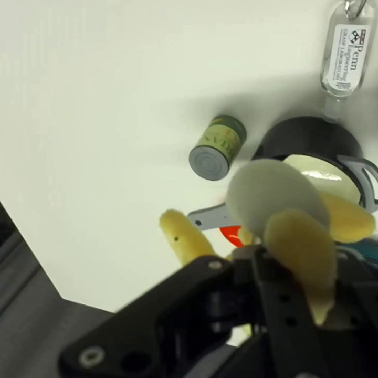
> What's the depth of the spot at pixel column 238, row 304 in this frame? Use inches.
The spot at pixel column 238, row 304 sits about 4.8 in away.
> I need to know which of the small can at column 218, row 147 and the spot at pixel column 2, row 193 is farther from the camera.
The spot at pixel column 2, row 193 lies farther out.
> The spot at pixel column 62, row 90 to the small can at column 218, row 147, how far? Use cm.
It comes to 22.9 cm.
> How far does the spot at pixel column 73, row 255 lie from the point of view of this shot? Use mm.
It's 761 mm away.
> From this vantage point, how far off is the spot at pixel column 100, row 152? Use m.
0.529 m, roughly.
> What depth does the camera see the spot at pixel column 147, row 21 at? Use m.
Close to 0.373 m.
